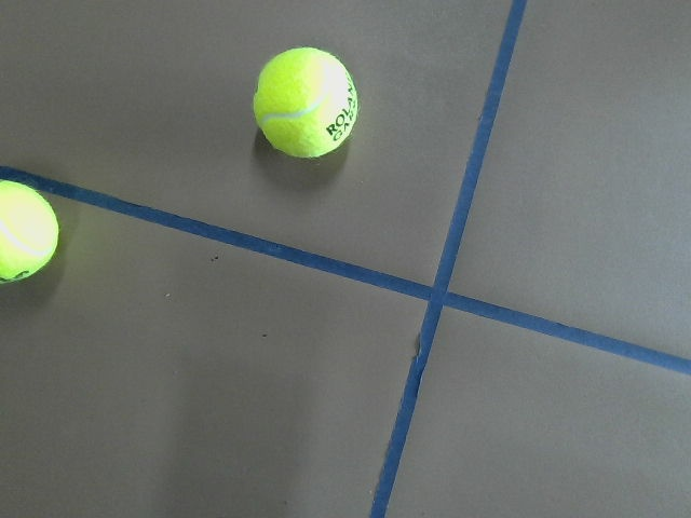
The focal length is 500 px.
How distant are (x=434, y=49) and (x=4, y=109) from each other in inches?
12.56

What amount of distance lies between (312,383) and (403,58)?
243 mm

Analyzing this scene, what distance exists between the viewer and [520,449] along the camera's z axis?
13.57 inches

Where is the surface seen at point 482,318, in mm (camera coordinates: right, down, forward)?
(95, 43, 351)

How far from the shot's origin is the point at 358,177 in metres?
0.359

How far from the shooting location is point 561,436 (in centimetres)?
34.5

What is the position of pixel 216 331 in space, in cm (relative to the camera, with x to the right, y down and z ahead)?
(-9.2, 5.3, 35.3)

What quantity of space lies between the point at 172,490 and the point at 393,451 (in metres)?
0.156

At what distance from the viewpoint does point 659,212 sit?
1.163 ft

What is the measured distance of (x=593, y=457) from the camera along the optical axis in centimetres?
34.4

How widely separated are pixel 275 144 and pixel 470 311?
0.576ft

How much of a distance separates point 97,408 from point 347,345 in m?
0.181

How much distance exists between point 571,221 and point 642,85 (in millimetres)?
113

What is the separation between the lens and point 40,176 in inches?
14.28

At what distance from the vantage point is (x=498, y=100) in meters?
0.361

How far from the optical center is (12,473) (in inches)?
13.72

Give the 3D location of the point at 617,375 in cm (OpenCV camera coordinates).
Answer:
(18.8, 8.2, 34.7)

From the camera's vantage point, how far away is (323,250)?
0.356m
